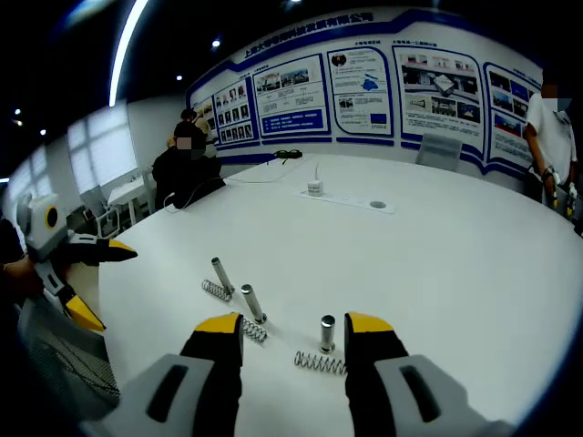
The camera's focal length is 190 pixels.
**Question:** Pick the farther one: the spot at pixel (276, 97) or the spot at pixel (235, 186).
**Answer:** The spot at pixel (276, 97).

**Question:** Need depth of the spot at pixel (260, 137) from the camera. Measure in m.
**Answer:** Roughly 2.802 metres.

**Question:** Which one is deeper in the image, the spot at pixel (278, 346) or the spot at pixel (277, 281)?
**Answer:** The spot at pixel (277, 281).

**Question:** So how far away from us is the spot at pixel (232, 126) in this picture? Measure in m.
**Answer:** Roughly 3.012 metres.

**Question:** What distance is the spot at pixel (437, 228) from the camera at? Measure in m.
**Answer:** Roughly 0.318 metres.

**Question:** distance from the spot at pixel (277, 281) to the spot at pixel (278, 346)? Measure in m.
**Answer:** Roughly 0.101 metres.

